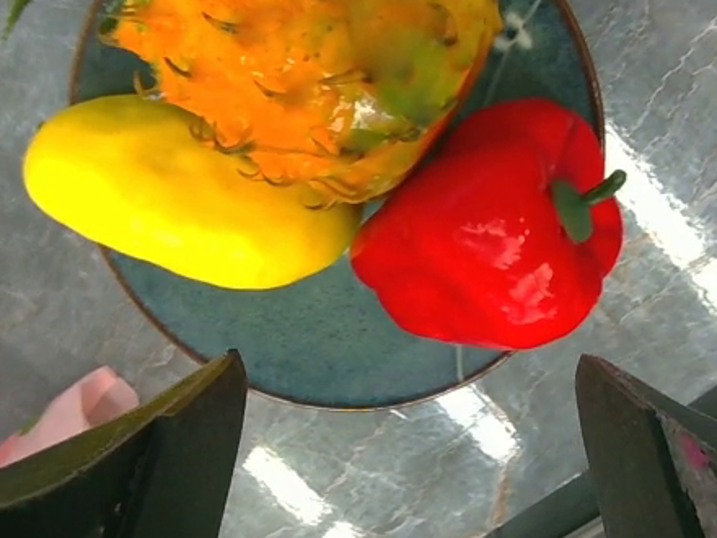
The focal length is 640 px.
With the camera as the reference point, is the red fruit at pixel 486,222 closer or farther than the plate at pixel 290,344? closer
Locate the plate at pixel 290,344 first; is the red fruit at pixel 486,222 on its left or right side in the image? right
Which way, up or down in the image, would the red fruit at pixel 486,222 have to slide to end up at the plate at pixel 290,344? down
